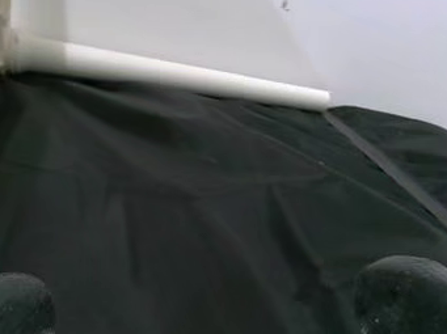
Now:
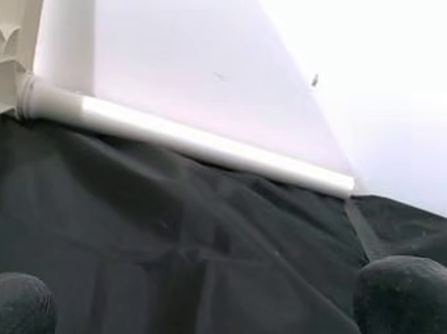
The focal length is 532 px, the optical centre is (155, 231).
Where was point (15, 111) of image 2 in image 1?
[2, 68]
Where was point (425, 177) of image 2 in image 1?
[387, 82]
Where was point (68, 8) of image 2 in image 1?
out of view
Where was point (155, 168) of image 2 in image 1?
[164, 106]
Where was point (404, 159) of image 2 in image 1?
[368, 68]
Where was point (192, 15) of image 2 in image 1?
out of view
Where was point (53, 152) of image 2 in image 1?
[68, 104]
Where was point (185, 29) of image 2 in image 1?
out of view
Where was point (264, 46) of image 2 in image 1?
out of view
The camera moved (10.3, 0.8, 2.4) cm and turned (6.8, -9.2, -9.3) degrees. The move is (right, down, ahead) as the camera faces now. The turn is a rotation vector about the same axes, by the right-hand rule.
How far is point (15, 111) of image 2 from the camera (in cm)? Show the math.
Same point in image 1: (2, 68)
Lens distortion: small
With the camera's turn undone = (2, 68) rotated by (-6.8, 9.2, 9.3) degrees = (115, 124)
Disparity in x = 115 - 15 = 100 px
Pixels from centre = 115 - 155 = -40 px
Depth = (focal length · move right - pixels from centre · move ahead) / disparity = (532 · 10.3 - (-40) · 2.4) / 100 = (5479.6 - (-96)) / 100 = 5575.6 / 100 = 55.8 cm
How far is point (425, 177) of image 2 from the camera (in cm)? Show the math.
Same point in image 1: (387, 82)
Lens distortion: small
With the camera's turn undone = (387, 82) rotated by (-6.8, 9.2, 9.3) degrees = (508, 187)
Disparity in x = 508 - 425 = 83 px
Pixels from centre = 508 - 155 = 353 px
Depth = (focal length · move right - pixels from centre · move ahead) / disparity = (532 · 10.3 - 353 · 2.4) / 83 = (5479.6 - 847.2) / 83 = 4632.4 / 83 = 55.8 cm
